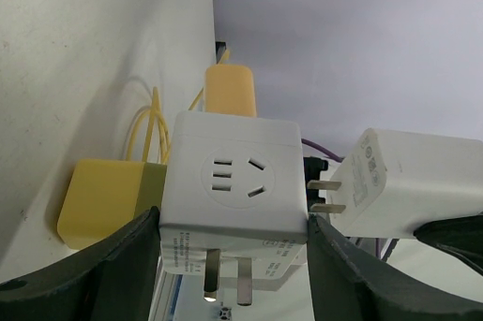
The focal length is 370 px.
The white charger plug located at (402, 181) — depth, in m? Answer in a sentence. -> Its depth is about 0.142 m.
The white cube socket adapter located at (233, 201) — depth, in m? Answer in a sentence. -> Its depth is about 0.144 m.
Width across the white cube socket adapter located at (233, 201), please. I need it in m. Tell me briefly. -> About 0.056 m across.
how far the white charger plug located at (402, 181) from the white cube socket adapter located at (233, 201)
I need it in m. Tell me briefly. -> approx 0.066 m
